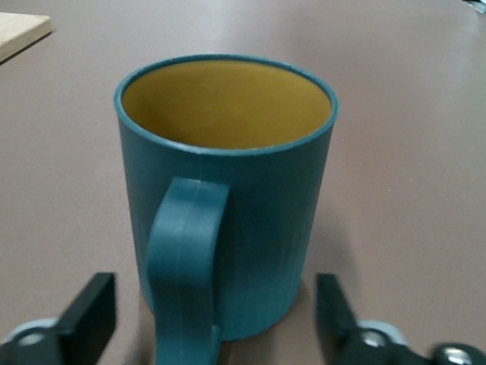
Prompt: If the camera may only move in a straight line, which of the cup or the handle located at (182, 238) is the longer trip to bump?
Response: the cup

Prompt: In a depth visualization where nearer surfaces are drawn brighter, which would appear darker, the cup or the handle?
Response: the cup

